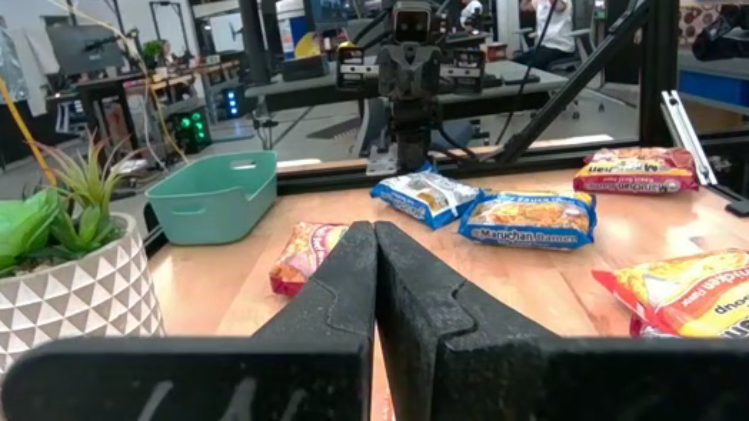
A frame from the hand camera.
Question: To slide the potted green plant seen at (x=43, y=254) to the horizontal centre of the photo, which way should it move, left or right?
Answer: Right.

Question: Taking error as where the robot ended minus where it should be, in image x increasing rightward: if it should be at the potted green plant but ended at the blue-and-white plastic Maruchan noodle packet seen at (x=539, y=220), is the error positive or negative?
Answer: Positive.

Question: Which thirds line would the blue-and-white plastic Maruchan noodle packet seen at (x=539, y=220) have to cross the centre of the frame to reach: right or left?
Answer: Left.

